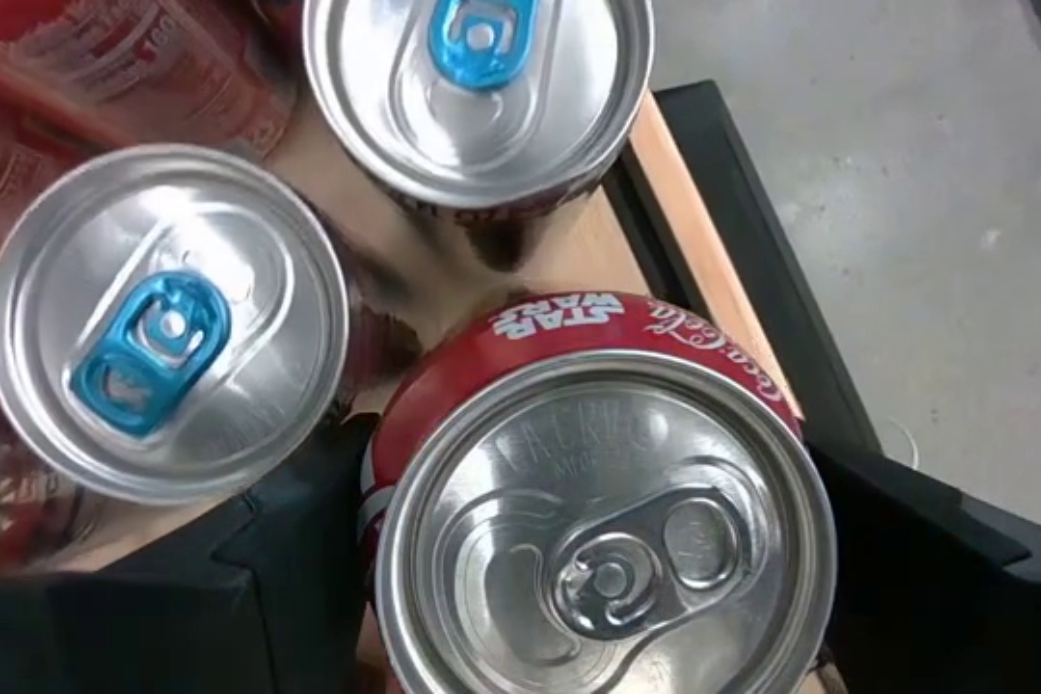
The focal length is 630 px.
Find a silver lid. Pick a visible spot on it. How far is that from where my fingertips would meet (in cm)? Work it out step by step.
Where the fingertips would meet: pixel (597, 447), depth: about 10.9 cm
Silver lid: pixel (164, 326), depth: about 9.3 cm
Forward = object depth - fingertip depth = 9.3 - 10.9 = -1.6 cm
Right of the fingertips: about -6.6 cm
Down from the fingertips: about -2.1 cm
Straight-line distance = sqrt(forward^2 + right^2 + down^2) = sqrt((-1.6)^2 + (-6.6)^2 + (-2.1)^2) = 7.1 cm
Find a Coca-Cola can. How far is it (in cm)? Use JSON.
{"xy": [6, 511], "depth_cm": 10.1}
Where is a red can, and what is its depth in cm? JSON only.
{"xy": [143, 70], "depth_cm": 14.1}
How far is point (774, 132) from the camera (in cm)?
116.5
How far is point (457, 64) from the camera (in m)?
0.10
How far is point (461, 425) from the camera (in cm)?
7.6
